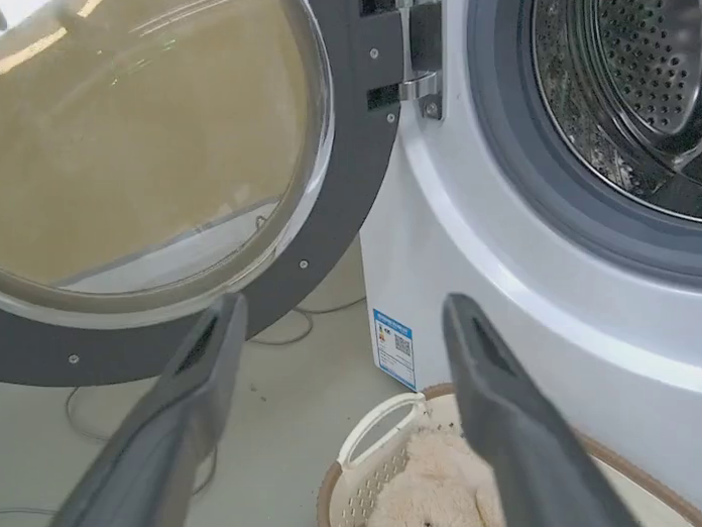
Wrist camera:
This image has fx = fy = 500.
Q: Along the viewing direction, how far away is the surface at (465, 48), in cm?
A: roughly 41.6 centimetres
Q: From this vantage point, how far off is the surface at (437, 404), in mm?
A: roughly 509 millimetres
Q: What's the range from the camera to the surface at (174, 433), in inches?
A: roughly 2.9 inches
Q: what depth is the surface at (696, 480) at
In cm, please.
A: roughly 40.1 centimetres
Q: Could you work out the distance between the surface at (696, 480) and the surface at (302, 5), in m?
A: roughly 0.485 metres
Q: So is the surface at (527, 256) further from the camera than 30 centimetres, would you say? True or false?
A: true
